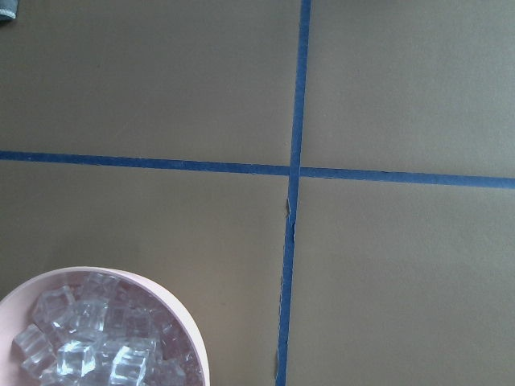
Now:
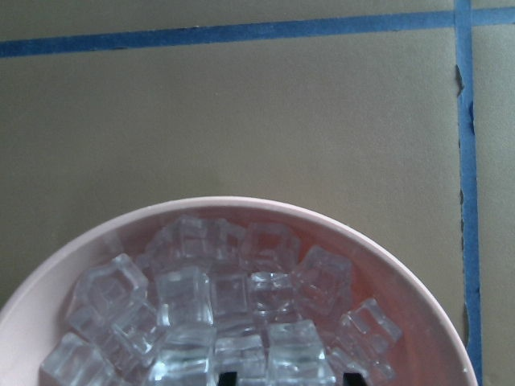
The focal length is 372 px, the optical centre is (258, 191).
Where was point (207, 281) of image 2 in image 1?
[106, 307]
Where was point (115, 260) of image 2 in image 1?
[63, 287]
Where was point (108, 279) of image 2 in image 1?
[56, 298]
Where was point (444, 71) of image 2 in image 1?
[279, 202]
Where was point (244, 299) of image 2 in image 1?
[122, 320]
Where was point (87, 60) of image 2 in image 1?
[77, 169]
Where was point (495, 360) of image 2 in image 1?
out of view
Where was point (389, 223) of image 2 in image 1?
[235, 289]
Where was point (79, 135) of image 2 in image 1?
[65, 210]
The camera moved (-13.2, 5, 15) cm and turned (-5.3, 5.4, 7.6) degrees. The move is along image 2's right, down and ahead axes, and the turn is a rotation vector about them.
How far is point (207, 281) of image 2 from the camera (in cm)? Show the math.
In image 1: (106, 307)
Lens distortion: small
With the camera's turn undone = (106, 307) rotated by (5.3, -5.4, -7.6) degrees = (83, 296)
Parallax in x = 83 - 207 = -124 px
Pixels from centre = 83 - 258 = -175 px
Depth = (focal length * move right - pixels from centre * move ahead) / parallax = (372 * (-13.2) - (-175) * 15) / (-124) = (-4910.4 - (-2625)) / (-124) = -2285.4 / (-124) = 18.4 cm
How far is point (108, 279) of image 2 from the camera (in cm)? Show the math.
In image 1: (56, 298)
Lens distortion: small
With the camera's turn undone = (56, 298) rotated by (5.3, -5.4, -7.6) degrees = (29, 295)
Parallax in x = 29 - 108 = -79 px
Pixels from centre = 29 - 258 = -229 px
Depth = (focal length * move right - pixels from centre * move ahead) / parallax = (372 * (-13.2) - (-229) * 15) / (-79) = (-4910.4 - (-3435)) / (-79) = -1475.4 / (-79) = 18.7 cm
